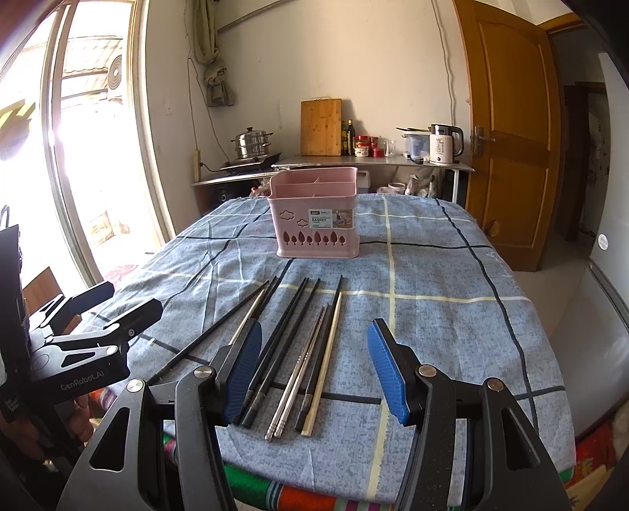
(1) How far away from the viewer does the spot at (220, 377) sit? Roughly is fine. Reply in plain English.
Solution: Measured from the camera, the spot at (220, 377) is 3 inches away.
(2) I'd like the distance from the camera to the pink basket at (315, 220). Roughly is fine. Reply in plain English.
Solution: The camera sees the pink basket at (315, 220) at a depth of 16 inches.
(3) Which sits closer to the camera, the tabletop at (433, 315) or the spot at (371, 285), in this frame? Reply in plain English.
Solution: In the depth comparison of the tabletop at (433, 315) and the spot at (371, 285), the closer one is the tabletop at (433, 315).
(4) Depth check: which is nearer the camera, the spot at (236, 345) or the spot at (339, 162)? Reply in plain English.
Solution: The nearer to the camera, of the spot at (236, 345) and the spot at (339, 162), is the spot at (236, 345).
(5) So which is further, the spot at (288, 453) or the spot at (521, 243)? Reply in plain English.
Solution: For the spot at (288, 453) versus the spot at (521, 243), the deeper object is the spot at (521, 243).
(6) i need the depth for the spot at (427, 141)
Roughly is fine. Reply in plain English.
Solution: The z-distance from the camera to the spot at (427, 141) is 50 inches.
